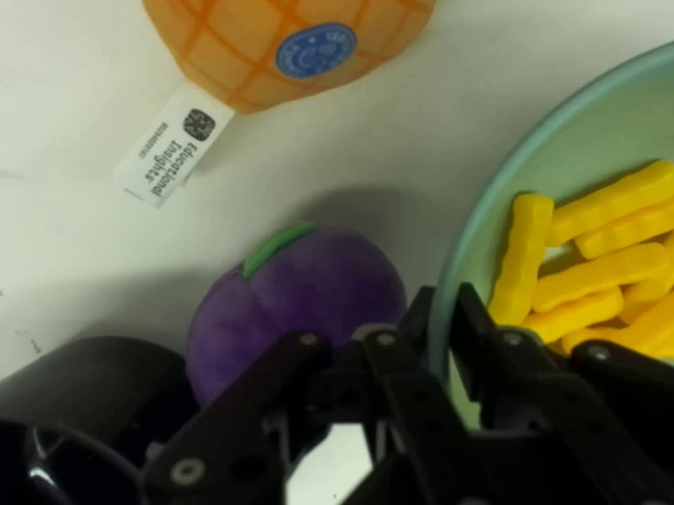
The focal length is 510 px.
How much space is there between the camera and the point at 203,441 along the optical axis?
9.2 centimetres

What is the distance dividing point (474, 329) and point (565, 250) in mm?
88

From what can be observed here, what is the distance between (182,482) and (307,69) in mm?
116

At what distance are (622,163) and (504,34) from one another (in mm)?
69

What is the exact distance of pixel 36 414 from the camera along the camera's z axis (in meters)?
0.155

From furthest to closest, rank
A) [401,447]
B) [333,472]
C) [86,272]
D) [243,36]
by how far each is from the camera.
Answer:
[86,272] → [243,36] → [333,472] → [401,447]

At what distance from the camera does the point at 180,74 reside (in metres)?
0.209

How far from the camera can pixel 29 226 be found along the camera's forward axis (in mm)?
222

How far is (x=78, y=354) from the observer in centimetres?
20.8

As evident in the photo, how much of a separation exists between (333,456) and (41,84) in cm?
18.9

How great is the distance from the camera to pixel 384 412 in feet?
0.352

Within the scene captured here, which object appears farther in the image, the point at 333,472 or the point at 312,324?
the point at 312,324

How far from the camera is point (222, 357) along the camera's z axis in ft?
0.588

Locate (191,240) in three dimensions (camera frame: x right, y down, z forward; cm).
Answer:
(-6.3, -0.5, 22.3)

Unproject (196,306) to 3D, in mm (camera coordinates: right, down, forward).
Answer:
(-63, 24, 230)

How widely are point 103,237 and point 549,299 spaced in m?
0.187

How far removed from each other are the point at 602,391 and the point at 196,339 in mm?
132

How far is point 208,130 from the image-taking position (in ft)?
0.593

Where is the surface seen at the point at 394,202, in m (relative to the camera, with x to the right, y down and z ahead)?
(0.025, -0.021, 0.220)

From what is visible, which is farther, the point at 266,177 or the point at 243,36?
the point at 266,177

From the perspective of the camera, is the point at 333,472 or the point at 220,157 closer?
the point at 333,472

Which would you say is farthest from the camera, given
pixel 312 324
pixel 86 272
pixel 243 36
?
pixel 86 272

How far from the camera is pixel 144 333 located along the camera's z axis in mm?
233
